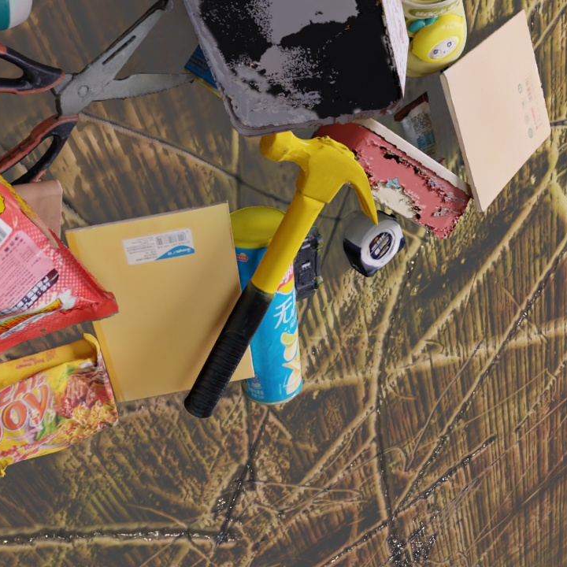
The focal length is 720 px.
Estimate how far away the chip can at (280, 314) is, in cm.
74.7
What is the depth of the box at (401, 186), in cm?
73.0
